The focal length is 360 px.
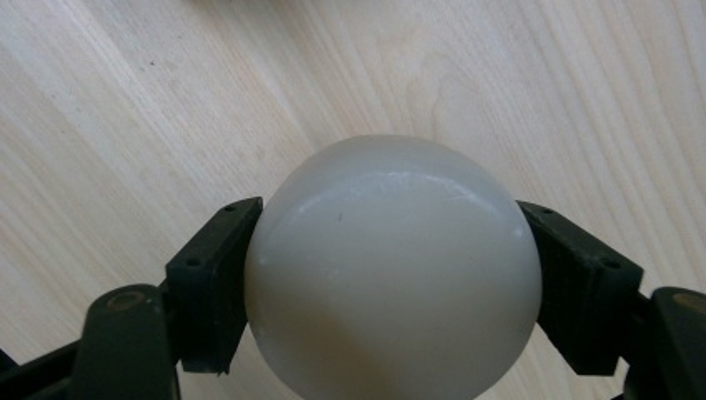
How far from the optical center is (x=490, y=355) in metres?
0.078

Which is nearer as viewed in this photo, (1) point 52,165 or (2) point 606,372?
(2) point 606,372

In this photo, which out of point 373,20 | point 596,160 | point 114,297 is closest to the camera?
point 114,297

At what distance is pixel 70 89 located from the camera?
0.153 meters

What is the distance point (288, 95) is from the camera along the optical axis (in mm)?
160

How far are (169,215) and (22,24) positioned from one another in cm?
9.5

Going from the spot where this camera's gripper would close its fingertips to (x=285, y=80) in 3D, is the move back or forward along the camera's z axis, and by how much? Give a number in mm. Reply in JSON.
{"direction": "forward", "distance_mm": 46}

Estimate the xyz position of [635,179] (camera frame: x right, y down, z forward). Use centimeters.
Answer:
(14.1, -1.0, 18.0)

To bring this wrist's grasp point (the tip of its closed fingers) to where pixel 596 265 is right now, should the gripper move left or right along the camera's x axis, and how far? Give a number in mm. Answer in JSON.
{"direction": "right", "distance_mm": 37}

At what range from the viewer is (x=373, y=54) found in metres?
0.157

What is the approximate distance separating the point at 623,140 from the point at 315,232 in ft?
0.578

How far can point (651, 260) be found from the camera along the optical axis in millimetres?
193

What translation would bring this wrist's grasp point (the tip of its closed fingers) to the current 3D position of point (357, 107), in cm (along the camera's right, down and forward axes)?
(-0.7, -4.8, 5.0)

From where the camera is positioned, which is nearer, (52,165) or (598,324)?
(598,324)

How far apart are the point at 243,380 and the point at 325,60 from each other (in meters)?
0.172

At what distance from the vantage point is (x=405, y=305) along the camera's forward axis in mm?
74

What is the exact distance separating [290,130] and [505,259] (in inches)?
4.58

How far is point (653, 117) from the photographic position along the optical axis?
0.563 ft

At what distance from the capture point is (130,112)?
15.7cm

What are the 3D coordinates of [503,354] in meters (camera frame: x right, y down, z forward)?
(0.033, 0.034, 0.078)

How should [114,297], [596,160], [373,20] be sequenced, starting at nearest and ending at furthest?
[114,297] < [373,20] < [596,160]

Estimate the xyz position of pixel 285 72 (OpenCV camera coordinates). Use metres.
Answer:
(-0.029, -0.055, 0.157)

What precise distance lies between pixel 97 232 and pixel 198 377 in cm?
9.3

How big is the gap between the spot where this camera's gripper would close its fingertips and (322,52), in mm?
85

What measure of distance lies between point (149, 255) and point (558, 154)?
204 millimetres

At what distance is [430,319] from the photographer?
7.5cm

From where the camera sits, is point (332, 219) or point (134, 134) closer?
point (332, 219)
